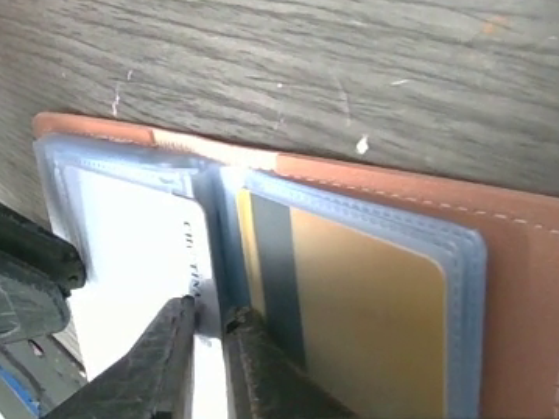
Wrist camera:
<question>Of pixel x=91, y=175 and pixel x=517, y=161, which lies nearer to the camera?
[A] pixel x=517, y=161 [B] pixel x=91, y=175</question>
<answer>A</answer>
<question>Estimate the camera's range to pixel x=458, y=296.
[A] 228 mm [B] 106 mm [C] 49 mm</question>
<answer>B</answer>
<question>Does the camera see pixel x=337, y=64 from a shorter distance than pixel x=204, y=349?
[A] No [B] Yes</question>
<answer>B</answer>
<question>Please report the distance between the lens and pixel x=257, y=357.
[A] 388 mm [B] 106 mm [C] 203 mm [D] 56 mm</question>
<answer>B</answer>
